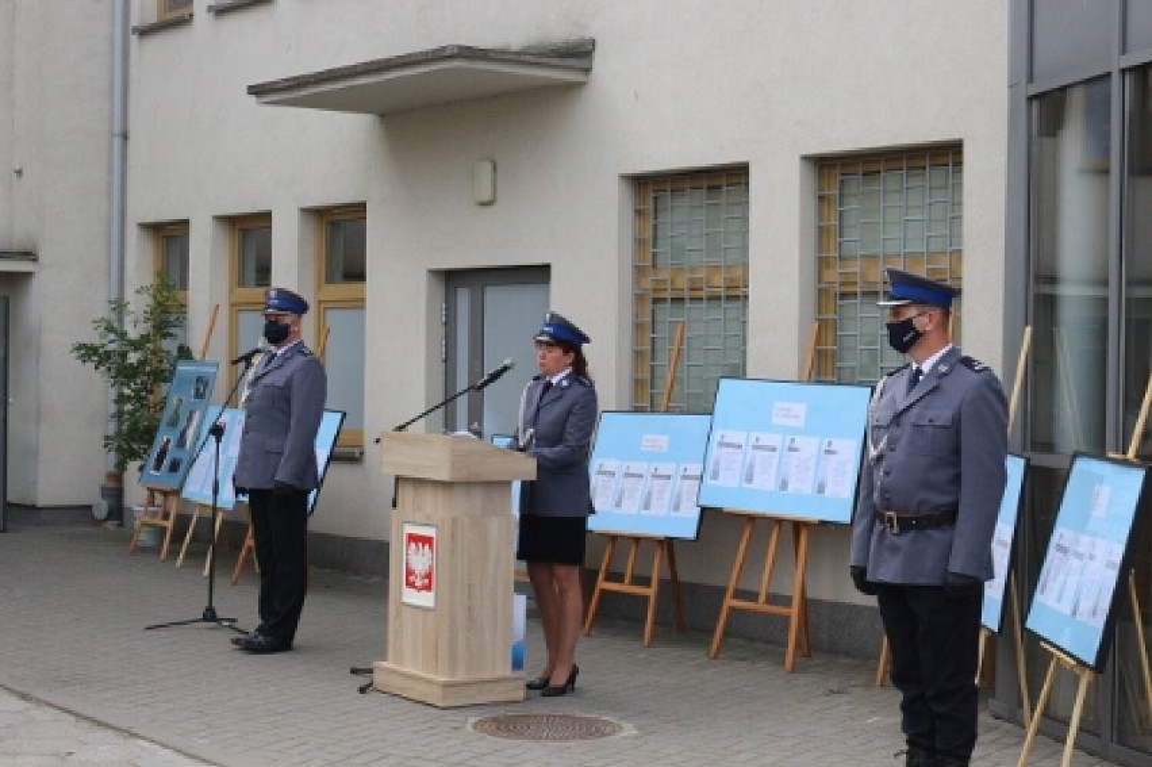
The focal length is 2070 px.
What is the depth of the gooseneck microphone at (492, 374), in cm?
960.2
